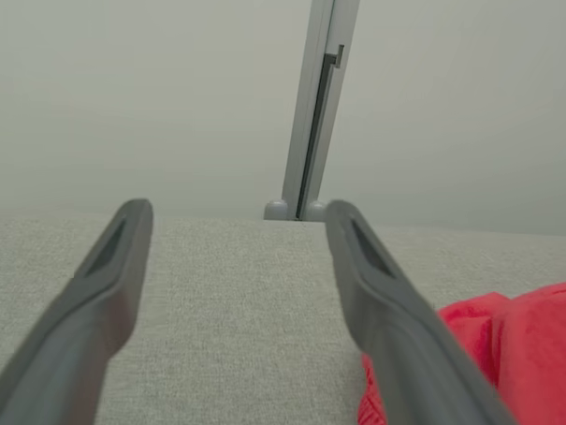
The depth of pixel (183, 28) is 0.65 m.
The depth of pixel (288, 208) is 0.82 m.
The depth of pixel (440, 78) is 0.74 m.
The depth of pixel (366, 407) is 0.24 m.
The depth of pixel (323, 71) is 0.72 m.
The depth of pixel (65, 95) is 0.67 m.
